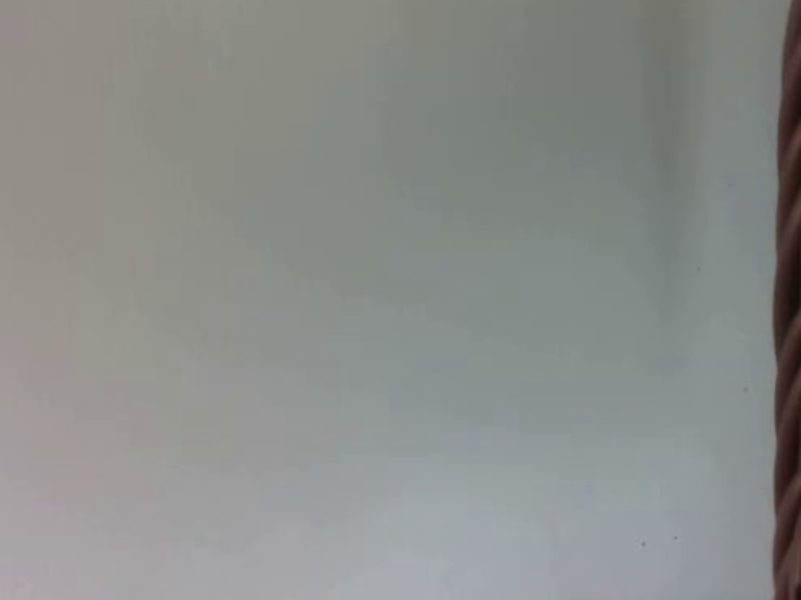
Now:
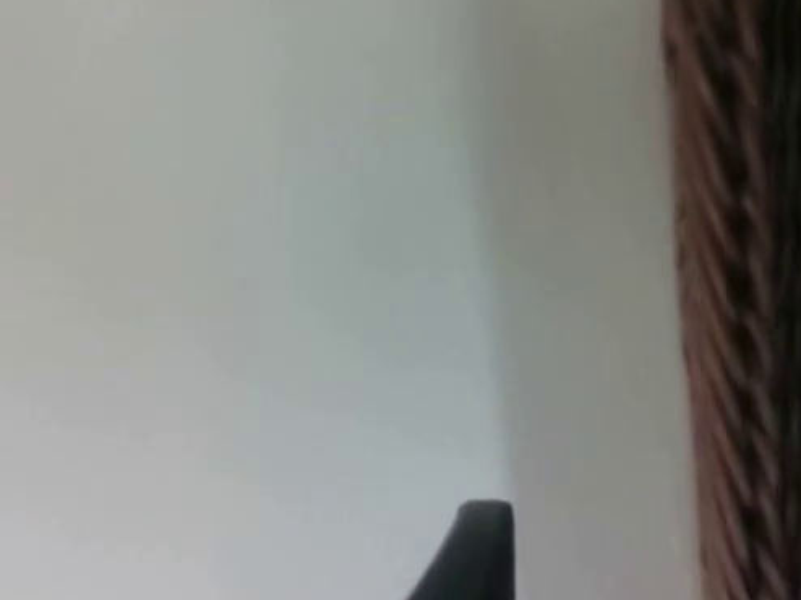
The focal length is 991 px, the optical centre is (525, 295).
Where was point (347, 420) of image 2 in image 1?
[435, 175]
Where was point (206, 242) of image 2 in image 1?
[362, 0]
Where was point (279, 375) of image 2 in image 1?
[393, 124]
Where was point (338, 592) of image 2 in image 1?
[398, 309]
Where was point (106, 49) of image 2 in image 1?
out of view
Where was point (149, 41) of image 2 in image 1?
out of view
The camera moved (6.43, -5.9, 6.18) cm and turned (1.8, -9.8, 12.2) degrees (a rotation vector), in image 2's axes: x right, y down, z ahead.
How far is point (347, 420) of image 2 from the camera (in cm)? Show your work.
Same point in image 1: (435, 175)
Lens distortion: small
Corrected for the turn = (435, 175) rotated by (-1.8, 9.8, -12.2) degrees = (584, 210)
Shift in x = 584 - 347 = 237 px
Pixels from centre = 584 - 525 = 59 px
Depth = (focal length * move right - pixels from centre * move ahead) / shift = (991 * 6.43 - 59 * 6.18) / 237 = (6372.13 - 364.62) / 237 = 6007.51 / 237 = 25.3 cm
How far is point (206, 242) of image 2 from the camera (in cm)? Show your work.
Same point in image 1: (362, 0)
Lens distortion: small
Corrected for the turn = (362, 0) rotated by (-1.8, 9.8, -12.2) degrees = (479, 61)
Shift in x = 479 - 206 = 273 px
Pixels from centre = 479 - 525 = -46 px
Depth = (focal length * move right - pixels from centre * move ahead) / shift = (991 * 6.43 - (-46) * 6.18) / 273 = (6372.13 - (-284.28)) / 273 = 6656.41 / 273 = 24.4 cm
